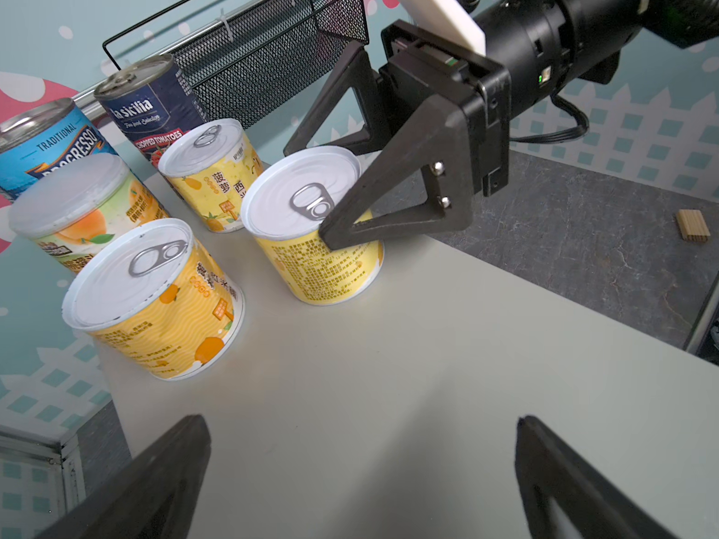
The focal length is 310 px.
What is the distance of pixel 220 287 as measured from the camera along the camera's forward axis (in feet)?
0.643

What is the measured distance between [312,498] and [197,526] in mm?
57

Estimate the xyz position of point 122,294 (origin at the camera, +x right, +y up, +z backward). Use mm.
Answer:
(-126, -12, -163)

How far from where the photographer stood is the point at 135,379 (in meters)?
0.205

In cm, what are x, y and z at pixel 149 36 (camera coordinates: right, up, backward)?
(-33.5, 34.6, -47.5)

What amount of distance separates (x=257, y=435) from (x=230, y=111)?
1.396ft

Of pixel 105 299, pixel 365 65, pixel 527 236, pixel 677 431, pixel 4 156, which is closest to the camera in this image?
pixel 677 431

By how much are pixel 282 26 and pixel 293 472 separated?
675 millimetres

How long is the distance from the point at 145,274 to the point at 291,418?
0.109 m

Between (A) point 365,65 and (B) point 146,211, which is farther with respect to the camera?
(B) point 146,211

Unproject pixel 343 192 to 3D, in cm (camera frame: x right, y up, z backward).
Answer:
(-0.9, 3.9, -16.7)

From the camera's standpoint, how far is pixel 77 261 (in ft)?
0.686

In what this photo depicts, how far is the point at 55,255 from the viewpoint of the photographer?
0.678 ft

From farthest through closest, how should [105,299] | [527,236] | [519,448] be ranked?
1. [527,236]
2. [105,299]
3. [519,448]

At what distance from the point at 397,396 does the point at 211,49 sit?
60.1 cm

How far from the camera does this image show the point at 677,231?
0.548m

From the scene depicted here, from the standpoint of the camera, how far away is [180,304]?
17.1 cm

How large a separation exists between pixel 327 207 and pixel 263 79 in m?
0.389

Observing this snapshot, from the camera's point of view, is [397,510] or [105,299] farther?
[105,299]

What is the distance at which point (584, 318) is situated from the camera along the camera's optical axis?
15.7cm

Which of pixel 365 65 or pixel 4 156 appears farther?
pixel 4 156

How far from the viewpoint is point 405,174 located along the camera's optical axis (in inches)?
5.44

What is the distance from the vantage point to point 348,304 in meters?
0.199
